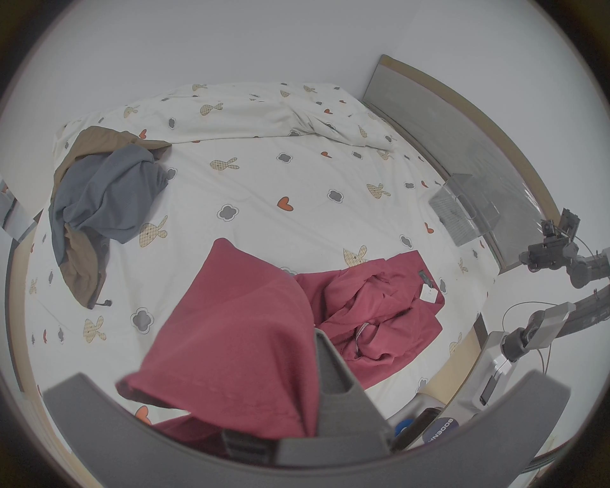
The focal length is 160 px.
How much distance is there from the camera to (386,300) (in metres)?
0.247

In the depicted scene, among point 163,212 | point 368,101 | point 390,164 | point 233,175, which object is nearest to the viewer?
point 163,212

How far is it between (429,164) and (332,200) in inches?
31.02

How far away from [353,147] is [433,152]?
1.923 ft

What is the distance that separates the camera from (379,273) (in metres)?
0.264

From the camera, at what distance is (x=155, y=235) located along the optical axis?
0.904ft

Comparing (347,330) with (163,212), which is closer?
(347,330)

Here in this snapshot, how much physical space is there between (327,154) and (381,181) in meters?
0.207

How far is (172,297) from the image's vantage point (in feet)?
0.780

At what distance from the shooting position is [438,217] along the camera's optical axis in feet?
1.676

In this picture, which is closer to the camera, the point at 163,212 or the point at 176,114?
the point at 163,212

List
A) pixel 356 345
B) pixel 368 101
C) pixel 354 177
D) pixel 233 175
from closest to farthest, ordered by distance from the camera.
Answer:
pixel 356 345 < pixel 233 175 < pixel 354 177 < pixel 368 101

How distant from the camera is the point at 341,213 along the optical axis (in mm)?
402

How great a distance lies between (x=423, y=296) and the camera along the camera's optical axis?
1.071ft

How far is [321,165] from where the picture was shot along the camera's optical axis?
0.476 meters

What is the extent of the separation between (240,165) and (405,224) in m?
0.501

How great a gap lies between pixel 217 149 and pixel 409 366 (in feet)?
2.477

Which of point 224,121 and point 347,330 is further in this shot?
point 224,121

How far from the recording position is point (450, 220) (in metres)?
0.472

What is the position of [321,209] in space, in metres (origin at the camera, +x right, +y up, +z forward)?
(0.041, 0.087, 0.396)

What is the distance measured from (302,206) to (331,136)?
14.62 inches

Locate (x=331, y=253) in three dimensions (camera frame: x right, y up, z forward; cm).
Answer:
(5.7, -1.7, 34.5)

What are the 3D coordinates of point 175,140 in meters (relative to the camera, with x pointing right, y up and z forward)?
(-0.441, 0.357, 0.415)
